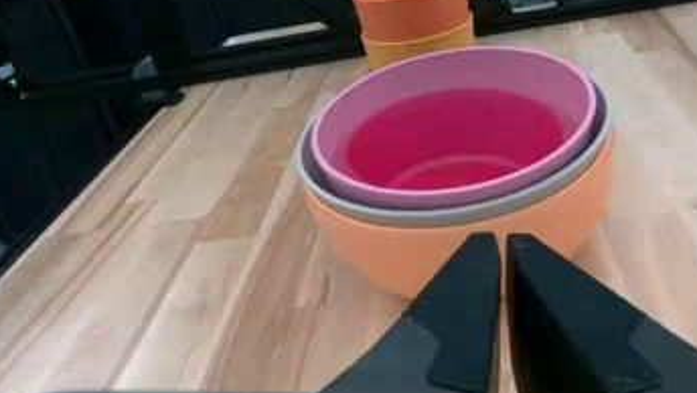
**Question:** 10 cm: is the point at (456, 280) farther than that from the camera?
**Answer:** No.

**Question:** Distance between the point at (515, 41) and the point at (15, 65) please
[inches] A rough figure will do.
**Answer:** Straight line: 24 in.

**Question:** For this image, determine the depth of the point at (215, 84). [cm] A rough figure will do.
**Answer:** It's 78 cm away.

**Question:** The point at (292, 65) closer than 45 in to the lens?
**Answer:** Yes.

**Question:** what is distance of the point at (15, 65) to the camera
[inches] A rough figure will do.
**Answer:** I'd say 34 in.

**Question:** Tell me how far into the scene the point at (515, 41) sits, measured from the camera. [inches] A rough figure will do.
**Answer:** Estimated at 26 in.

